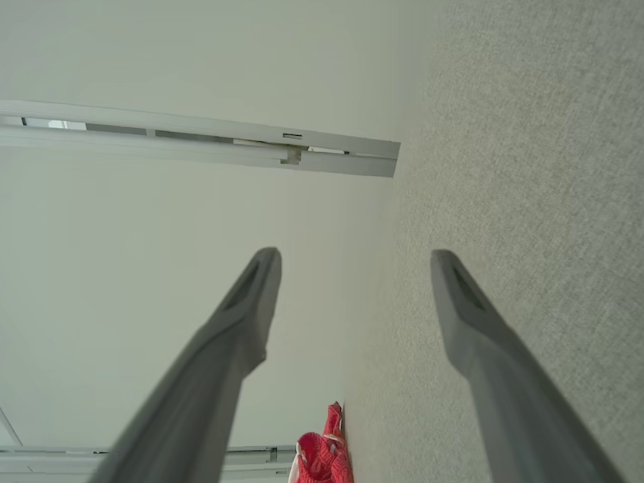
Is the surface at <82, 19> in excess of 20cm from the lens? Yep.
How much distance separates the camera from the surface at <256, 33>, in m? 0.533m.
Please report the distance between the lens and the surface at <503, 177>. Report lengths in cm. 21.0cm.
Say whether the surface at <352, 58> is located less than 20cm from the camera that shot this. Nope.
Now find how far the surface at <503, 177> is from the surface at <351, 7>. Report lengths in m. 0.447m.
